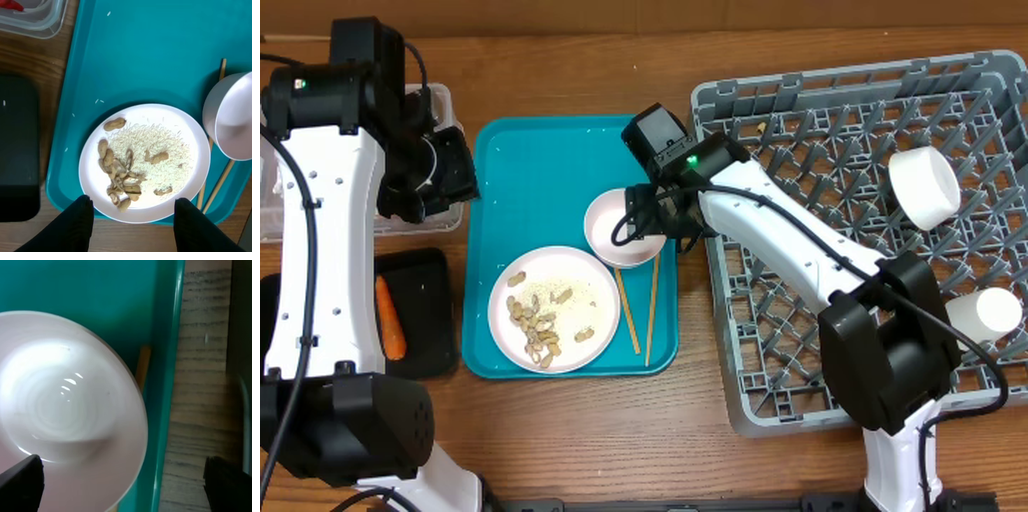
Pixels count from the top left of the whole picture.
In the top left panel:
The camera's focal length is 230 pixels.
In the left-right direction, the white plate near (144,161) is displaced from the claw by 1.5 cm right.
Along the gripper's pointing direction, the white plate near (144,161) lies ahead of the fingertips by 19.0 cm.
